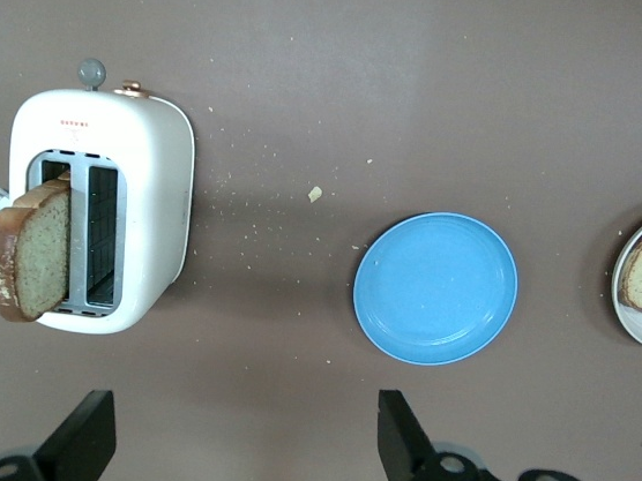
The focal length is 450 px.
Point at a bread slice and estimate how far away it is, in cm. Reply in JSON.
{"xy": [30, 237], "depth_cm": 34.1}
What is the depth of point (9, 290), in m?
0.330
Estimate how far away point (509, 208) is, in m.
0.537
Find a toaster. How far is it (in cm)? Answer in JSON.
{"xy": [122, 142], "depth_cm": 37.2}
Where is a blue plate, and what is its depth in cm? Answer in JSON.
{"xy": [435, 283], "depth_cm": 55.7}
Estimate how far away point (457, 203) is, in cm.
53.8
